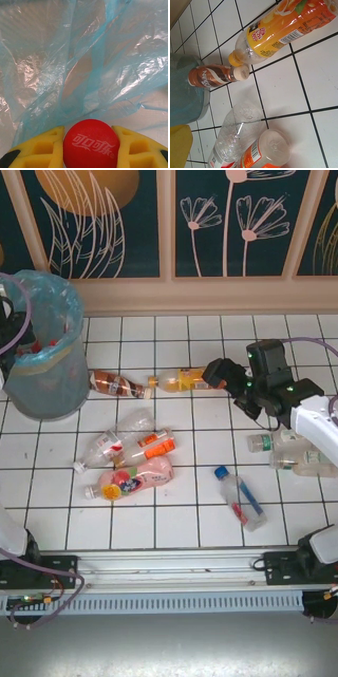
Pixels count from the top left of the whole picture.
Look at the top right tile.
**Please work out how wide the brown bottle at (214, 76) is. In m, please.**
0.050 m

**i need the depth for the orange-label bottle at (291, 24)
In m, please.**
0.205 m

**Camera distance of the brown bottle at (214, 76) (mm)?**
344 mm

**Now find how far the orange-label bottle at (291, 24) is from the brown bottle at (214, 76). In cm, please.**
21.1 cm

